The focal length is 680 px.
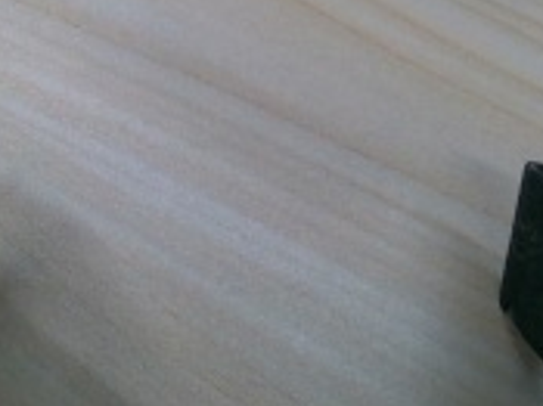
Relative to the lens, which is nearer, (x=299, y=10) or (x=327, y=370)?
(x=327, y=370)

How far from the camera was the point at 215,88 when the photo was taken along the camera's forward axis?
0.12 meters

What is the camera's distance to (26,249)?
0.339 feet

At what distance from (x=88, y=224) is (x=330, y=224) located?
0.128 feet

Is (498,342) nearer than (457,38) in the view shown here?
Yes

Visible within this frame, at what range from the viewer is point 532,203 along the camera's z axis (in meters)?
0.09

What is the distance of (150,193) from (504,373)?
6.0 cm

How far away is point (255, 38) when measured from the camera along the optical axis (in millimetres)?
126

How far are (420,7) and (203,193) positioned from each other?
0.06 metres

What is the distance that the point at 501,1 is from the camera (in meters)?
0.14

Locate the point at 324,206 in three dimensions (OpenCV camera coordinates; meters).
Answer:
(0.008, 0.000, 0.114)

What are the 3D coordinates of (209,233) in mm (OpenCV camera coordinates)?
(-10, 5, 109)

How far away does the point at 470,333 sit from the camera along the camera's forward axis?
10.8cm

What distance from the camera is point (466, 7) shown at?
5.32 inches

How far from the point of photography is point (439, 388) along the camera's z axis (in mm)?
104

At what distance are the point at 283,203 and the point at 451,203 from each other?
0.03 meters

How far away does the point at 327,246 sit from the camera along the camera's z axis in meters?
0.11

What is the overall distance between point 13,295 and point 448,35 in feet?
0.30

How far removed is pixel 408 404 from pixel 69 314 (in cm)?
5.1

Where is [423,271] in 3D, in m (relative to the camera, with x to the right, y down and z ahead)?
(0.023, 0.010, 0.111)
